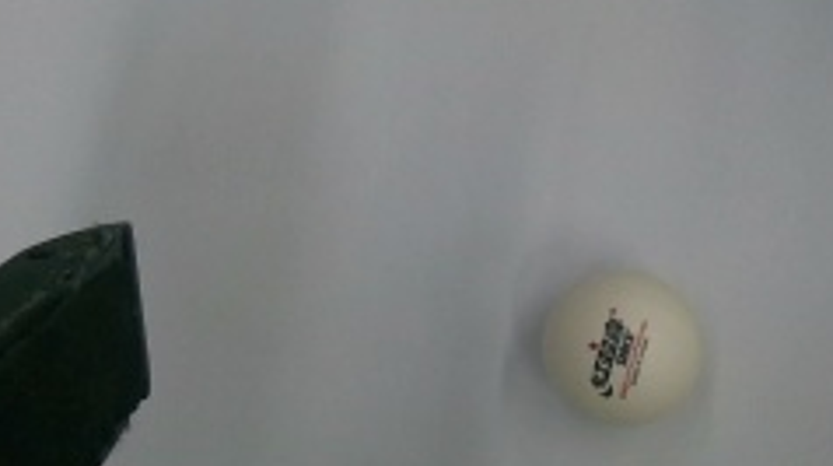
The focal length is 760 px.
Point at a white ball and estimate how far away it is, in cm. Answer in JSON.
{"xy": [621, 341], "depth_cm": 18.3}
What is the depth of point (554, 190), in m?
0.235
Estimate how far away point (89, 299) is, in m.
0.074
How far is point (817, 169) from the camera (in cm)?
22.5
